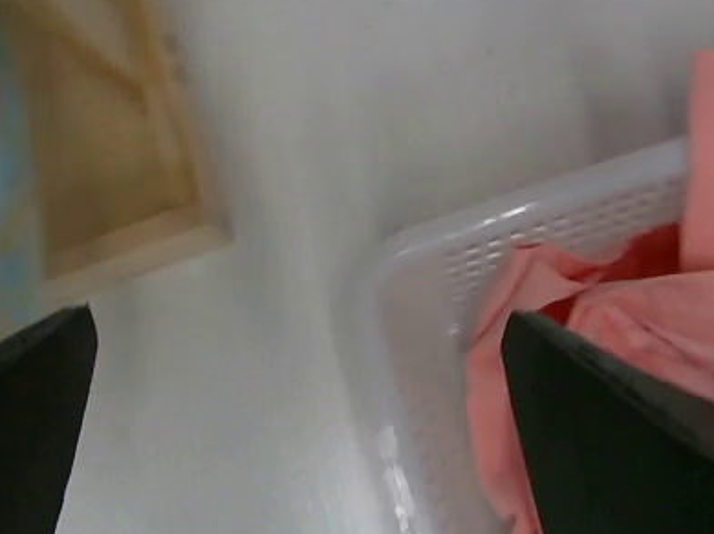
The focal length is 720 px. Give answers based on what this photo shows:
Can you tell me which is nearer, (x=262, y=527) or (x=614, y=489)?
(x=614, y=489)

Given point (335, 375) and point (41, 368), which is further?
point (335, 375)

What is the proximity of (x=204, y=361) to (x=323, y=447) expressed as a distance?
0.09 metres

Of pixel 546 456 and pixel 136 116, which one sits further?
pixel 136 116

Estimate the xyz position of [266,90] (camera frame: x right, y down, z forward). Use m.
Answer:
(-0.061, -0.120, 0.486)

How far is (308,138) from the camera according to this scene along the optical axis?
0.47 meters

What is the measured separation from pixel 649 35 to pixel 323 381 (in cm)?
29.6

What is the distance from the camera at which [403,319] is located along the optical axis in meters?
0.43

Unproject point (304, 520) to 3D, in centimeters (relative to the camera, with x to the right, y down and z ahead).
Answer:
(-3.1, 14.8, 41.8)

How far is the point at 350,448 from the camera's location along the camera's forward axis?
0.42 metres

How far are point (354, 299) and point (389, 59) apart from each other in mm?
163

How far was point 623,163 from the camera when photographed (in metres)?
0.36

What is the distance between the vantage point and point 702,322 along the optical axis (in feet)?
1.11

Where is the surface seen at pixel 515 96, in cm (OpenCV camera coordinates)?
(10.0, -10.9, 46.9)

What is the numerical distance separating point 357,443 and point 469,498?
7.0 cm

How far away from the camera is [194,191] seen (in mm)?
426

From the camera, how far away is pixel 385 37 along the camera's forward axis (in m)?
0.49

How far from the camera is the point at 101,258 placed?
45.0 centimetres

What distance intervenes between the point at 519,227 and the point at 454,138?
4.07 inches

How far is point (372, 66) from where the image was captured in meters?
0.48

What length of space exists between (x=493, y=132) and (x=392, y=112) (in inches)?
2.57
